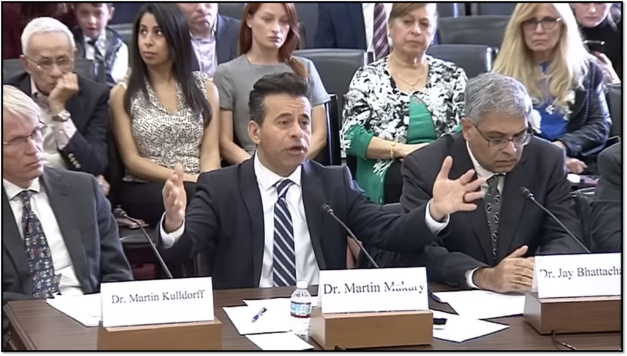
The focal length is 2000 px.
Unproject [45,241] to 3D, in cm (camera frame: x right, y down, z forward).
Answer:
(-69, 16, 517)

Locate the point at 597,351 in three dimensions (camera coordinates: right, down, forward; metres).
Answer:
(0.55, 0.34, 3.89)

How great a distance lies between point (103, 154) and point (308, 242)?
1930 mm

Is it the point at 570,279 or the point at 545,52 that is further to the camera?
the point at 545,52

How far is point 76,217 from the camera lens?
523 centimetres

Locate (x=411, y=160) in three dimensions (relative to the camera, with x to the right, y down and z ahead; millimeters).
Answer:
(270, -47, 5531)

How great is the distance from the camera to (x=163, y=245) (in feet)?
16.7

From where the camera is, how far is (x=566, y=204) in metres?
5.57

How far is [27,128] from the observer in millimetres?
5156

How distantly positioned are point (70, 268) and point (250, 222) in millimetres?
494

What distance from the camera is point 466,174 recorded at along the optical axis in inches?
200

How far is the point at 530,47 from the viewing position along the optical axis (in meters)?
7.89

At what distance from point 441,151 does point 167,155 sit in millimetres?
1894

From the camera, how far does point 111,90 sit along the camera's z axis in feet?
24.1

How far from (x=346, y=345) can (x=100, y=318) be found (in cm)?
53

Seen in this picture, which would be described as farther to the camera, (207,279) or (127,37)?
(127,37)

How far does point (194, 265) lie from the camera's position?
5.98 meters

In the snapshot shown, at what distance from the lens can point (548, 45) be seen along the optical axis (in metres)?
7.89

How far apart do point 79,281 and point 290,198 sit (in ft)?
2.12

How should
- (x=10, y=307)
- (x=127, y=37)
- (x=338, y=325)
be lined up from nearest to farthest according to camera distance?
1. (x=338, y=325)
2. (x=10, y=307)
3. (x=127, y=37)

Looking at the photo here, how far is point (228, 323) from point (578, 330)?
0.73 meters

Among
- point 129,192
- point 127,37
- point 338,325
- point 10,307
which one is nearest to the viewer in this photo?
point 338,325

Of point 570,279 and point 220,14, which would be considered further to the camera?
point 220,14
